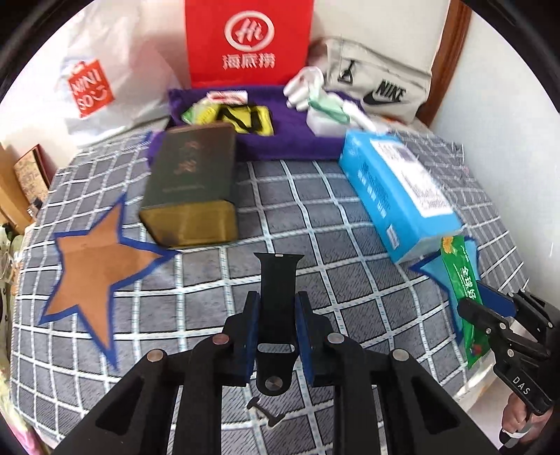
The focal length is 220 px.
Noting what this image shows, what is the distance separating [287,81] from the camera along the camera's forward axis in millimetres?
341

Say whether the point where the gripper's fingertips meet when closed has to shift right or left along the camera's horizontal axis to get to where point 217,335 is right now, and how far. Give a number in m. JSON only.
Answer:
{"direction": "left", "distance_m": 0.023}

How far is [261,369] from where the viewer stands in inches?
4.05

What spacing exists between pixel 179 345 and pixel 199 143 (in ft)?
0.578

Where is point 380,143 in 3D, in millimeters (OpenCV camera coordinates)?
(125, -120, 216)

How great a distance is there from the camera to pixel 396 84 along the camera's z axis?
1.102ft

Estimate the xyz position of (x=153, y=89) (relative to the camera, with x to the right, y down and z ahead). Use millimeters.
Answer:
(-211, -264, 252)

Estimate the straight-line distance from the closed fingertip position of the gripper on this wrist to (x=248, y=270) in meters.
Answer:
0.061

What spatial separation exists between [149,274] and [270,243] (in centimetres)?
11.8

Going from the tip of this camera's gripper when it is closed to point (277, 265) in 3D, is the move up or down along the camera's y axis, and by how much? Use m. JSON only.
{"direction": "up", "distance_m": 0.022}

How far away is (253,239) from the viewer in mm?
201

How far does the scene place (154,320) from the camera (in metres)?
0.150

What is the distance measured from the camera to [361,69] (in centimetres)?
31.7

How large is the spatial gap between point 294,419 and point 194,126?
0.944 ft

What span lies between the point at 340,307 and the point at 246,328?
111 millimetres

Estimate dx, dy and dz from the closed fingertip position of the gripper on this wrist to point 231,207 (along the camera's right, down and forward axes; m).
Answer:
(-0.033, -0.061, 0.022)

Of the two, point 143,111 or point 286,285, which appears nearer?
point 286,285

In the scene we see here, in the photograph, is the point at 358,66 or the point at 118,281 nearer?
the point at 118,281

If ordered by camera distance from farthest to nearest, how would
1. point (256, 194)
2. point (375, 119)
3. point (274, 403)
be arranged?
point (375, 119), point (256, 194), point (274, 403)

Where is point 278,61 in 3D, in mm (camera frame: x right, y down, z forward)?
(3, -344, 300)

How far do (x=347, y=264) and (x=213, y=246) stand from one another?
127mm

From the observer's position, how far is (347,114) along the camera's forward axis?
27.5 centimetres

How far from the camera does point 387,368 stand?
63mm

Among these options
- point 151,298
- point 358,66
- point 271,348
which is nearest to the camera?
point 271,348

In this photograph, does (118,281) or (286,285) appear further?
(118,281)

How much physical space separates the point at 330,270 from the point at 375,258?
5.1cm

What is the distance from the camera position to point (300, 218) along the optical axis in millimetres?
217
